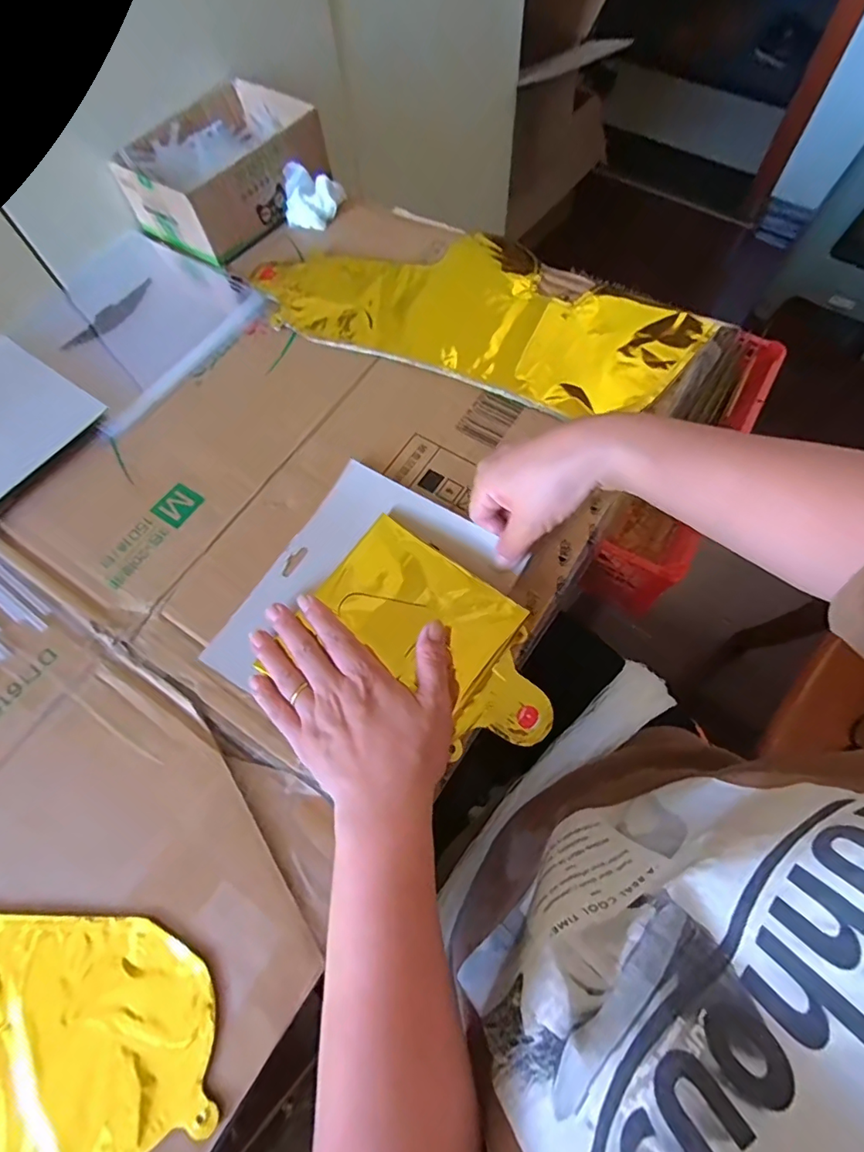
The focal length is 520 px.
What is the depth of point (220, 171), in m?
0.517
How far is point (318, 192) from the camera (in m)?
0.524
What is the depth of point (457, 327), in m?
0.482
